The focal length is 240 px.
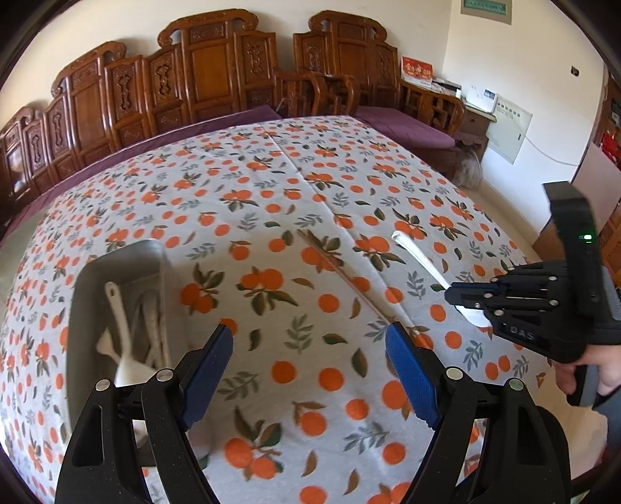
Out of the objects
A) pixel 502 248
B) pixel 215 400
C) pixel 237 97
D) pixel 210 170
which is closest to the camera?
pixel 215 400

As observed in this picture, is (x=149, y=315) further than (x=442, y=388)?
Yes

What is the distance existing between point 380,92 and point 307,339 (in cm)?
157.5

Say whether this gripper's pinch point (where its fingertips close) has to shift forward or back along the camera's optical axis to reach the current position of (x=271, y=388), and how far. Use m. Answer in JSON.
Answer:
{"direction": "forward", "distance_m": 0.046}

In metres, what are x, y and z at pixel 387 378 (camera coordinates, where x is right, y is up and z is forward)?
(0.068, -0.101, 0.185)

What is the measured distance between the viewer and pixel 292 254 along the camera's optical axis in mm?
270

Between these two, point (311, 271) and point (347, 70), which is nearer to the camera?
point (311, 271)

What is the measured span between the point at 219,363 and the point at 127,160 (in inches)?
26.42

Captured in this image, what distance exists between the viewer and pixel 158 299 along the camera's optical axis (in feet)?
0.72

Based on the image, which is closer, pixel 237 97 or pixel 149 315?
pixel 149 315

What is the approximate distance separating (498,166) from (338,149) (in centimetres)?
156.1

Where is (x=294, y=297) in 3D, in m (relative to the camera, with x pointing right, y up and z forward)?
(-0.016, -0.033, 0.236)

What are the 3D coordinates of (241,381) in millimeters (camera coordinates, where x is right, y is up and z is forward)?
(-58, -100, 179)

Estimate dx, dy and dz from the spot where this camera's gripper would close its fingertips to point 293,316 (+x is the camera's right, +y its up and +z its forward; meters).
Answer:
(-0.016, -0.015, 0.091)

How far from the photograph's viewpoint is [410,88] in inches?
42.73

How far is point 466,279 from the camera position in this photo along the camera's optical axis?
0.846 feet

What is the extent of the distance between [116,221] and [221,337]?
368 mm

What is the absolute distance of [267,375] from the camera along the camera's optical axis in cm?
18.4

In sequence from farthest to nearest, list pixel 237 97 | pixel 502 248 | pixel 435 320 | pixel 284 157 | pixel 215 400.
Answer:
pixel 237 97
pixel 284 157
pixel 502 248
pixel 435 320
pixel 215 400

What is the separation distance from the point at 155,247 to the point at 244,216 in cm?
13.3

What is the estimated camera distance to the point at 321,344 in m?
0.20

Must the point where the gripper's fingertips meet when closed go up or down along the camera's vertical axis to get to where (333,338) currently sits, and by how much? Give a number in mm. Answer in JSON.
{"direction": "down", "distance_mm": 33}

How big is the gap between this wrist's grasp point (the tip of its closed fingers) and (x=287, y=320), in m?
0.09

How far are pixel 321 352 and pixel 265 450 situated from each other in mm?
100

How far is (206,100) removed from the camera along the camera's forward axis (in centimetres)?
91.1

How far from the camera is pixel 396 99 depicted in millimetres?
1215

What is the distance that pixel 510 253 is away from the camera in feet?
0.98
